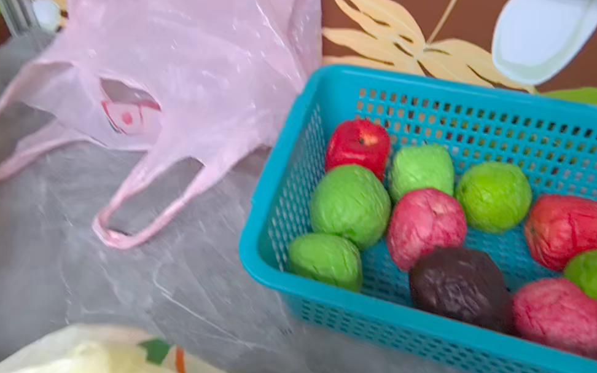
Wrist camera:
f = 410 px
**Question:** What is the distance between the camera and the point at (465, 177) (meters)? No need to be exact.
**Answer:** 0.43 meters or so.

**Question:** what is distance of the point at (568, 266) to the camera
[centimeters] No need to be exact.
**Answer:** That's 37 centimeters.

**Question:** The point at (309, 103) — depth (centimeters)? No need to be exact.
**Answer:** Its depth is about 40 centimeters.

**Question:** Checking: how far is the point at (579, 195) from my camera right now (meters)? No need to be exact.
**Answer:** The depth is 0.45 meters.

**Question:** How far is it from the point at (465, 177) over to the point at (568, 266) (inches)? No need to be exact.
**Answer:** It comes to 4 inches.

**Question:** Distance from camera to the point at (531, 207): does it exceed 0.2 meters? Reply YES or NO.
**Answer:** YES.

